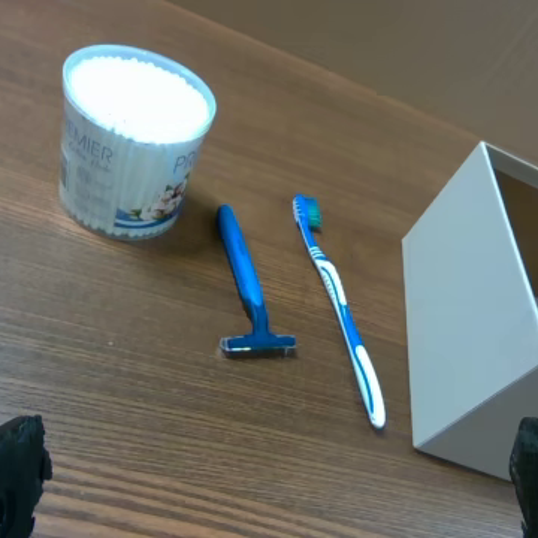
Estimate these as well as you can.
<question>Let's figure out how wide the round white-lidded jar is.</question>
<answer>roughly 7.1 centimeters</answer>
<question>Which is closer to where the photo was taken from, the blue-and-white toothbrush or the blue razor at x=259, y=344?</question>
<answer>the blue razor</answer>
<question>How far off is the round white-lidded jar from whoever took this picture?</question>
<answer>roughly 25.2 centimeters</answer>
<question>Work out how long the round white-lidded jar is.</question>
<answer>roughly 10.8 centimeters</answer>
